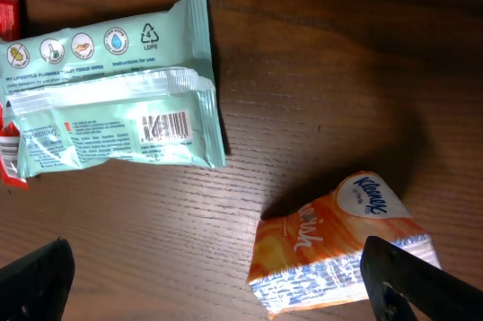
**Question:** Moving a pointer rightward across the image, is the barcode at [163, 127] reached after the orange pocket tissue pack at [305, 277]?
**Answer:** no

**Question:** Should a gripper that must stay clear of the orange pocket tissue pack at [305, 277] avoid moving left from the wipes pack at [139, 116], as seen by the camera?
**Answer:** no

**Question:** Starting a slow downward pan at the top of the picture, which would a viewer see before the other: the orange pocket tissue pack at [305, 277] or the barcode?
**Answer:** the barcode

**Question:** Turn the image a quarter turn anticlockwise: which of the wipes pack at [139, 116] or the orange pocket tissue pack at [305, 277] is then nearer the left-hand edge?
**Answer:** the wipes pack

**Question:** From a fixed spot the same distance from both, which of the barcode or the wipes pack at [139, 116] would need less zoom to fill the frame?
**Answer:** the wipes pack

